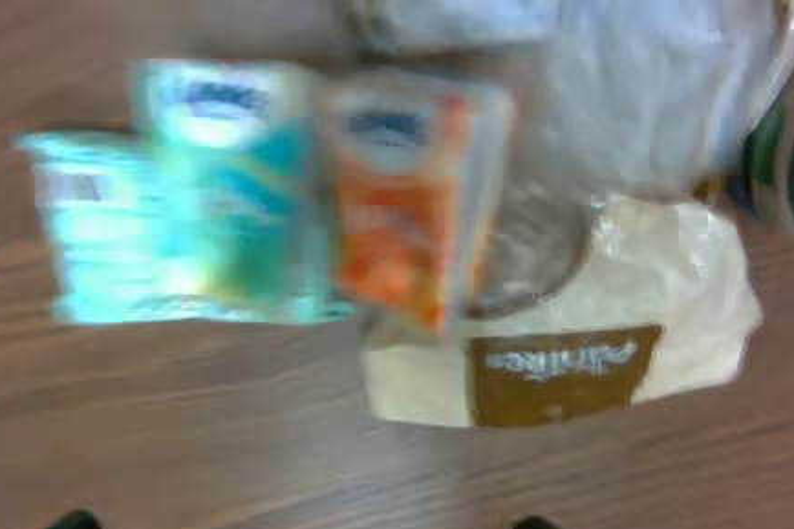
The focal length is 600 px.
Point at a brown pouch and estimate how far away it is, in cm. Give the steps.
Pixel: (633, 337)
Edge pixels: (364, 361), (746, 273)
Size in pixels = √((746 - 364)² + (361 - 273)²) = 392 px
True size ≈ 14.1 cm
Distance = focal length · true size / size in pixels = 600 · 14.1 / 392 = 21.6 cm
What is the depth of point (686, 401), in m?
0.27
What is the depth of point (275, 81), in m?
0.17
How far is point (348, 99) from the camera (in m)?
0.16
